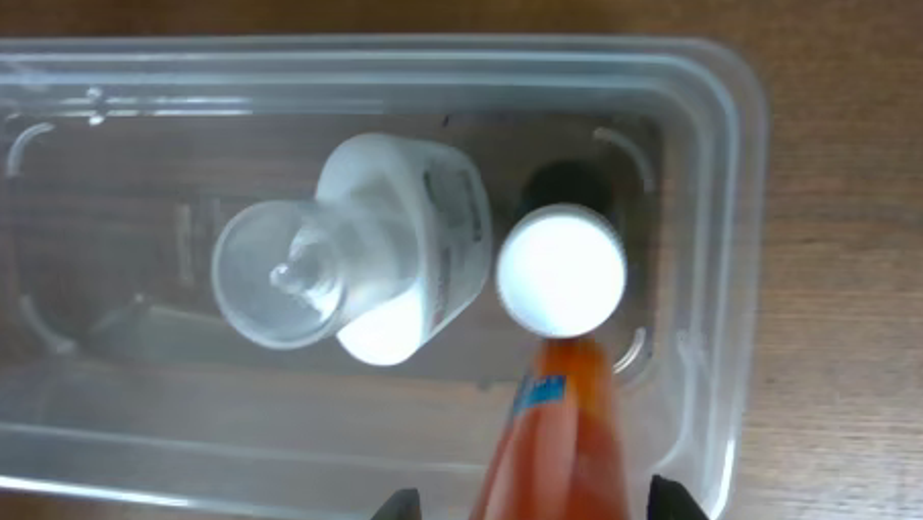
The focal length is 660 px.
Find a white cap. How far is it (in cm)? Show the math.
Location: (561, 266)
Endpoints: (498, 271), (624, 271)
Span in the image = 624 - 498 = 126 px
Actual span ≈ 3.0 cm
Distance = focal length · actual span / span in the image = 660 · 3.0 / 126 = 15.7 cm
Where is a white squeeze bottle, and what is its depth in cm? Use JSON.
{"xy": [357, 264], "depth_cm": 14.8}
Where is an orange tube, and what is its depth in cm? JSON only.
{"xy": [557, 482], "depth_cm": 9.1}
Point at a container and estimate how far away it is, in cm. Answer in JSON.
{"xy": [68, 156], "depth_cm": 29.2}
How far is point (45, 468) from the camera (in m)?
0.218
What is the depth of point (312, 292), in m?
0.137
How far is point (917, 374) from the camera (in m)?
0.259
